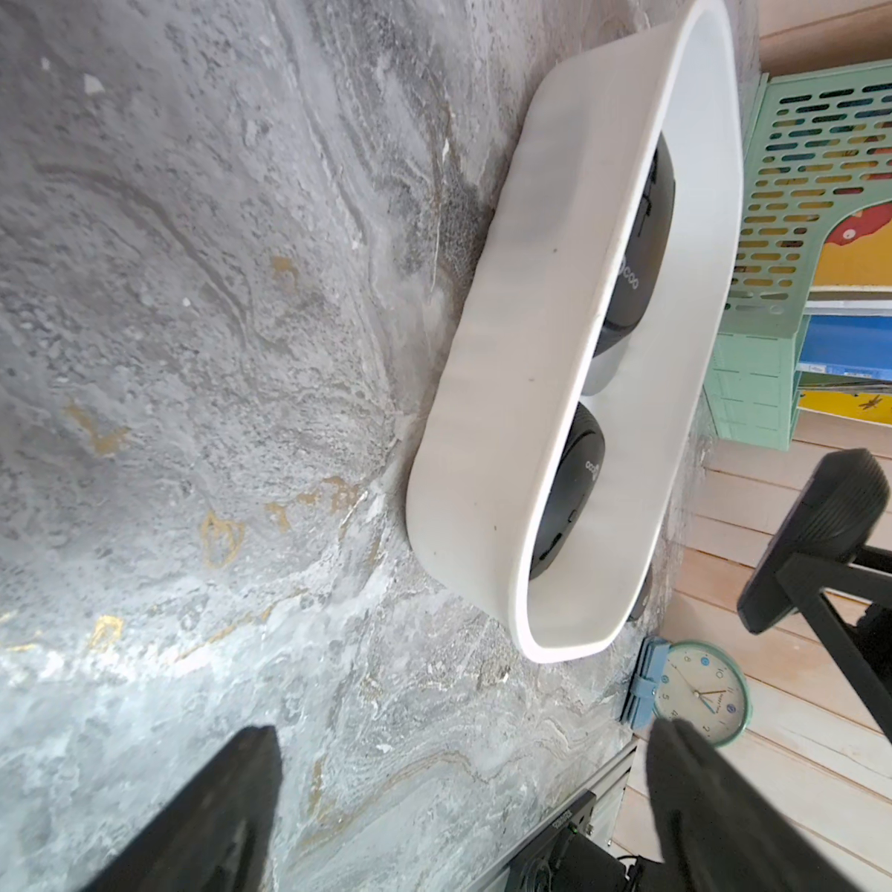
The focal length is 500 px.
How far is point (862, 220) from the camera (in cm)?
41.7
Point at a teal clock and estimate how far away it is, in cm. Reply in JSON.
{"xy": [701, 692], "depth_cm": 65.1}
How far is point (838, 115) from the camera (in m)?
0.448
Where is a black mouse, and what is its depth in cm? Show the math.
Position in the image: (582, 456)
Endpoints: (546, 568), (594, 418)
Apparent size = sqrt((594 - 546)**2 + (568 - 418)**2) = 157 px
Real size ~ 8.3 cm
Distance = focal length * real size / apparent size = 500 * 8.3 / 157 = 26.4 cm
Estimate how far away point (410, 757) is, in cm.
24.9
